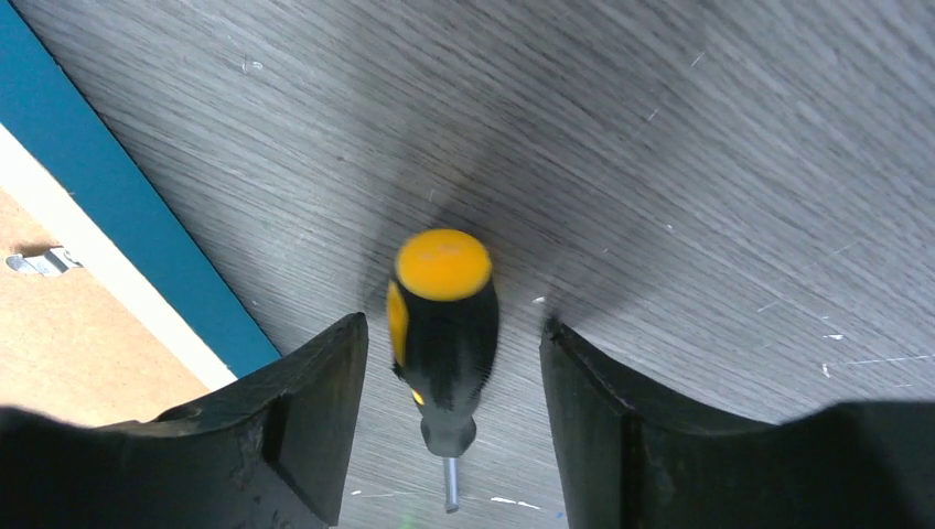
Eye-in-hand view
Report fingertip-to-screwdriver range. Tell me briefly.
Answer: Straight-line range from the fingertips to the screwdriver: 41 mm.
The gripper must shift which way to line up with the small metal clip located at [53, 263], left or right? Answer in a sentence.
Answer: The lateral correction needed for the small metal clip located at [53, 263] is to the left.
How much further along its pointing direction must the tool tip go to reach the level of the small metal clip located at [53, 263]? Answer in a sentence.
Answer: The approach depth from the fingertips to the small metal clip located at [53, 263] is about 8 mm.
